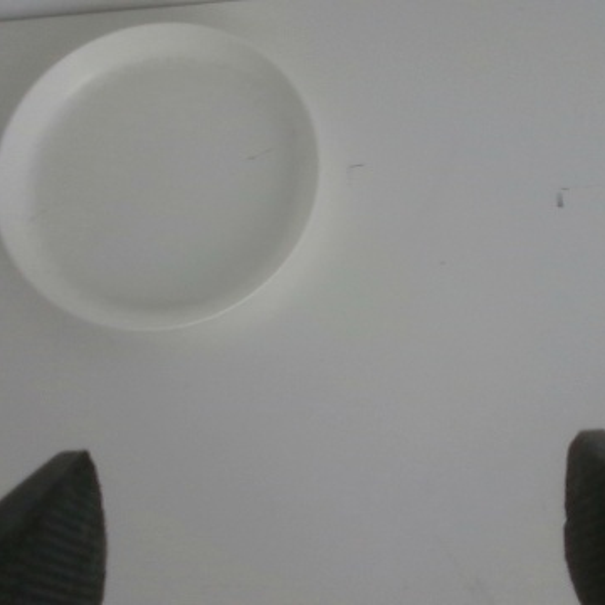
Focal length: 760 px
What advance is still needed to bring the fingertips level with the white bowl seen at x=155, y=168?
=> 34.3 centimeters
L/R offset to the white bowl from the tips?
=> 9.9 centimeters to the left
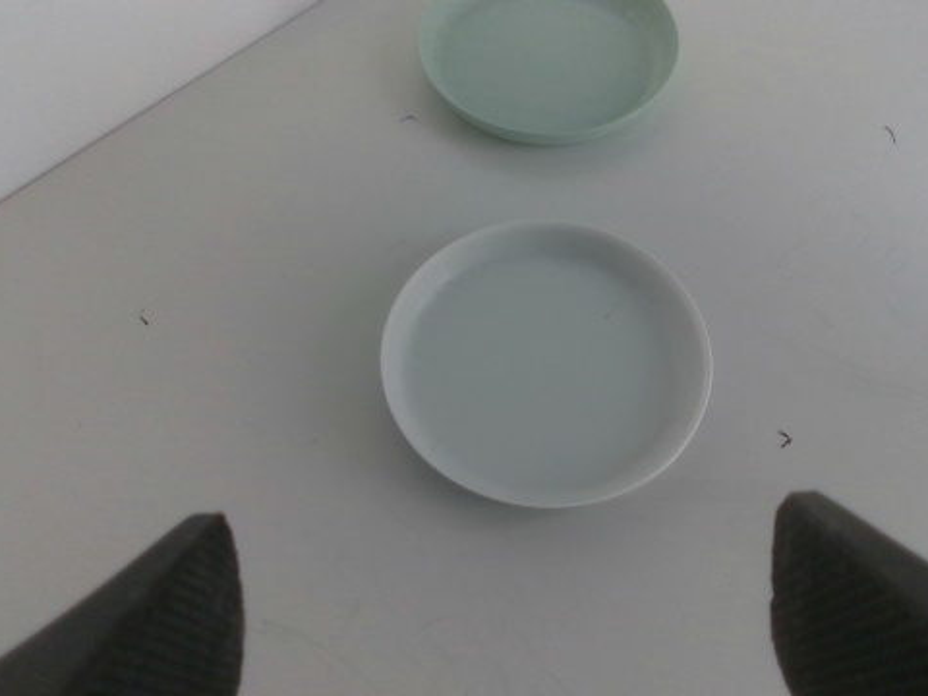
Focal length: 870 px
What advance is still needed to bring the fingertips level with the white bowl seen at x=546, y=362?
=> 39.2 centimeters
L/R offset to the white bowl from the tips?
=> 3.5 centimeters to the right
